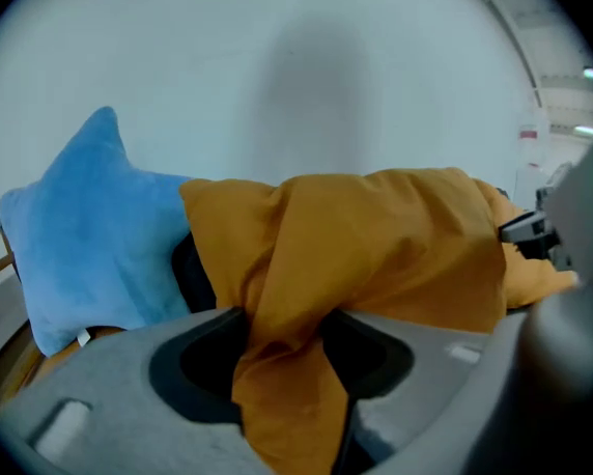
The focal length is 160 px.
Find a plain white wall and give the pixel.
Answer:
[317, 76]

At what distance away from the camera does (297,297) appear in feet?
0.27

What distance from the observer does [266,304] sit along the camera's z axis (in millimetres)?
85

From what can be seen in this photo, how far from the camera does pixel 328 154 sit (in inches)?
10.44

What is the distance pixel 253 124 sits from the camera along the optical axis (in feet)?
0.72

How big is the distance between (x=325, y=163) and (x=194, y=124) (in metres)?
0.24

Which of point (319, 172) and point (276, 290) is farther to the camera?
point (319, 172)

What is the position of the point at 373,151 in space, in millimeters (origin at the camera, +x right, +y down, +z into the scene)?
(159, -173, 279)

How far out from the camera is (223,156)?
0.757 ft

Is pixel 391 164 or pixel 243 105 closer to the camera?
pixel 243 105

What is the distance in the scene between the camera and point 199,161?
0.22 metres

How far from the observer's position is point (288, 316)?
8.1 centimetres

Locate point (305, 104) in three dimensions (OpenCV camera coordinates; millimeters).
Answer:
(19, -232, 222)

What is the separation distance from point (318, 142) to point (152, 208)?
27.5cm

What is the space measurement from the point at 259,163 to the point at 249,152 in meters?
0.03

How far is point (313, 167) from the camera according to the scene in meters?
0.27

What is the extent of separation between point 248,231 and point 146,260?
0.452 feet

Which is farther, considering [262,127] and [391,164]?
[391,164]
